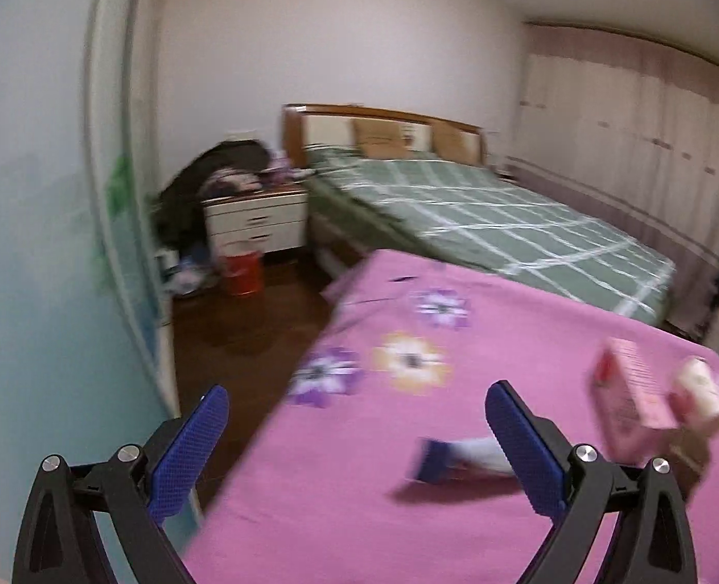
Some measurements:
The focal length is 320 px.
Input: Between the spot at pixel (570, 352) and the spot at pixel (463, 179), which is further from where the shot was taken?
Output: Looks like the spot at pixel (463, 179).
Input: Between the spot at pixel (519, 506) and the spot at pixel (348, 333), which is further from where the shot was taken?
Output: Looks like the spot at pixel (348, 333).
Input: Between the spot at pixel (265, 68) and the spot at pixel (349, 547), which is further from where the shot was taken?
Output: Looks like the spot at pixel (265, 68).
Input: is the camera less than 480 centimeters away from the spot at pixel (327, 276)
Write 1 for yes and 0 for no.
Output: 1
